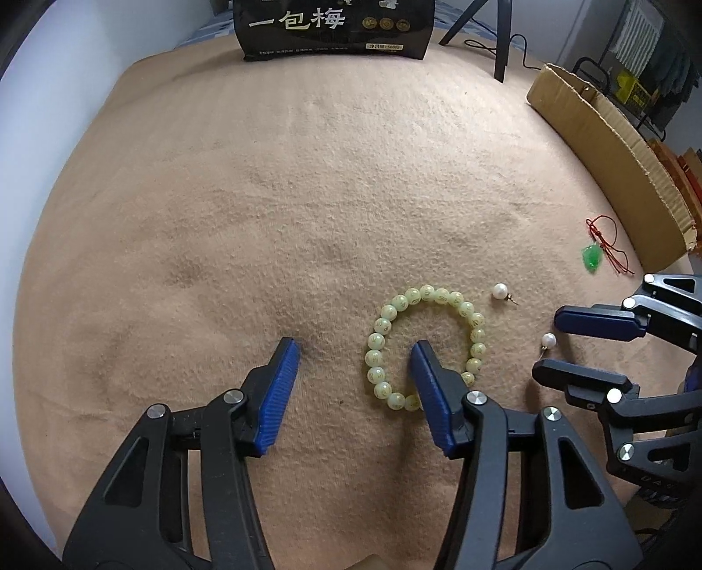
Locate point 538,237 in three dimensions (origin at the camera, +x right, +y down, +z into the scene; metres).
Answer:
(0.123, -0.026, 0.147)

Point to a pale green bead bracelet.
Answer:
[478,318]

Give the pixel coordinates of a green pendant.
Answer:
(592,258)

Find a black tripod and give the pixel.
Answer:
(500, 39)

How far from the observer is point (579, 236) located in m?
0.15

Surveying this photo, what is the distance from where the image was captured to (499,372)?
0.378 ft

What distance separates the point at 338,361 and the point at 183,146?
0.20 m

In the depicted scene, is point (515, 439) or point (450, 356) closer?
point (515, 439)

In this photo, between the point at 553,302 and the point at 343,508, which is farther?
the point at 553,302

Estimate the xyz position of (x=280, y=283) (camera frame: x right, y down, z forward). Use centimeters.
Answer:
(-3.4, 0.3, 12.7)

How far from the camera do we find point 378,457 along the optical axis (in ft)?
0.33

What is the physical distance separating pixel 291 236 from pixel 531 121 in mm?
286

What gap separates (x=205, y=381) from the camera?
0.349 ft

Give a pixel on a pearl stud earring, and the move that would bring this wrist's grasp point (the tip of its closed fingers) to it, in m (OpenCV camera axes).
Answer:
[548, 340], offset (0.109, 0.000, -0.012)

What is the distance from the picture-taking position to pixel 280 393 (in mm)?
87

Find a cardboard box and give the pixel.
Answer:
(605,145)

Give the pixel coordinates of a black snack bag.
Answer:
(333, 31)

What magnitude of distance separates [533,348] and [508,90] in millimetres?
325

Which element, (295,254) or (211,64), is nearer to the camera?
(295,254)

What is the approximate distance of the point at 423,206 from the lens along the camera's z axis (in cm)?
14.9

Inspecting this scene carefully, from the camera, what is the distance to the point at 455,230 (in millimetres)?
144

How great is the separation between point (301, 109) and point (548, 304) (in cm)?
22.4

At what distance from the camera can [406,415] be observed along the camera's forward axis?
0.353 ft
